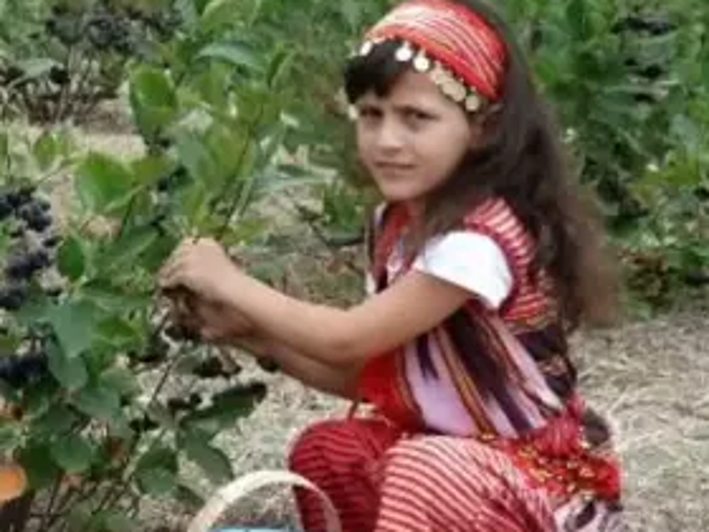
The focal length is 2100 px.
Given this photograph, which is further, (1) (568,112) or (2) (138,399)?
(1) (568,112)

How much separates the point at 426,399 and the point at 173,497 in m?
0.37

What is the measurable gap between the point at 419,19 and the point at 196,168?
1.24 ft

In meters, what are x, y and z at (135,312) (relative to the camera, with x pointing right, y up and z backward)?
(-0.26, -0.06, -2.51)

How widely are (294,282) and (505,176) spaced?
1.53 m

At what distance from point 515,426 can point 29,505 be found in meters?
0.63

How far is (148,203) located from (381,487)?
18.8 inches

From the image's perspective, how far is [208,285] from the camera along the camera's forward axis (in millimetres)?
2403

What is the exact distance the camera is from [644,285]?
14.3 feet

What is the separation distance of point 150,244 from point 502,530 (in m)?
0.56

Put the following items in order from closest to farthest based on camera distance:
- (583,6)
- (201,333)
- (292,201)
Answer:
(201,333) → (583,6) → (292,201)

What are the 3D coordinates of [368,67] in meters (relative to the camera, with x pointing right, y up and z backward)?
(0.02, 0.24, -2.57)

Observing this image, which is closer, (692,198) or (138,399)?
(138,399)

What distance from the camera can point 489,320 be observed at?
8.60 feet

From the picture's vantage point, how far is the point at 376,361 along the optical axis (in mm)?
2662

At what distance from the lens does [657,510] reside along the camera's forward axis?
10.5 ft

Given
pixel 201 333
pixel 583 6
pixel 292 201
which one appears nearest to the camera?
pixel 201 333

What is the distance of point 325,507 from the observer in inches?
102

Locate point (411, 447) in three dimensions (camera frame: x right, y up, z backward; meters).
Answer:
(0.07, -0.22, -2.56)

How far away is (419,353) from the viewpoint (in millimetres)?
2639

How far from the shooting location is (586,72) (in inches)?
157

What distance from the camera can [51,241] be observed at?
2.38 metres

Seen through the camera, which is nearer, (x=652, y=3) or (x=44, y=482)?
(x=44, y=482)
